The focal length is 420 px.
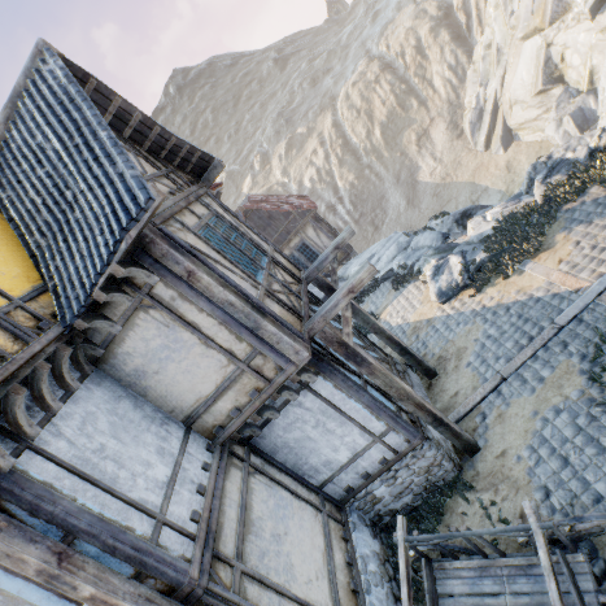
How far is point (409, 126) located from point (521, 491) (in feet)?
153

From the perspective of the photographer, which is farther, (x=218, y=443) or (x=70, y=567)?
(x=218, y=443)

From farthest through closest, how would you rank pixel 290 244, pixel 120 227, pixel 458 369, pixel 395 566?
pixel 290 244 → pixel 458 369 → pixel 395 566 → pixel 120 227

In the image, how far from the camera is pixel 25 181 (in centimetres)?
645

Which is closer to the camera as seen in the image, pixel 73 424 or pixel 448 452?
pixel 73 424

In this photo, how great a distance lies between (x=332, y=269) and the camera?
917 cm

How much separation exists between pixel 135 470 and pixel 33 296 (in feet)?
9.04

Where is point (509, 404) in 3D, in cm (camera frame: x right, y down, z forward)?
(392, 193, 797)

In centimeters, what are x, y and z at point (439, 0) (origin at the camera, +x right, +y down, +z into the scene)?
(1652, -3678, 5181)

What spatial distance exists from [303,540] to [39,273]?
5844 mm

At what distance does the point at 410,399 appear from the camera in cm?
733

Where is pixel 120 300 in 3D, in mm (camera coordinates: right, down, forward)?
(-2595, -35, 5812)

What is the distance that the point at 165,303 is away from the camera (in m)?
5.94

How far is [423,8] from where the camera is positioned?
5190 centimetres

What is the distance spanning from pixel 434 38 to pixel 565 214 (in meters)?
46.2

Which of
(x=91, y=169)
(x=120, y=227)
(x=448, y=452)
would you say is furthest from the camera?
(x=448, y=452)

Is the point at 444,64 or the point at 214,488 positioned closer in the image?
the point at 214,488

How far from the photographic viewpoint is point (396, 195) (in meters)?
44.5

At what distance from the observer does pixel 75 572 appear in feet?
13.3

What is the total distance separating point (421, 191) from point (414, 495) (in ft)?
126

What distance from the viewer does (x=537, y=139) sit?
107ft

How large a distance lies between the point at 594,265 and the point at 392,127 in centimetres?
4481

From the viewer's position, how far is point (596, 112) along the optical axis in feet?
89.6
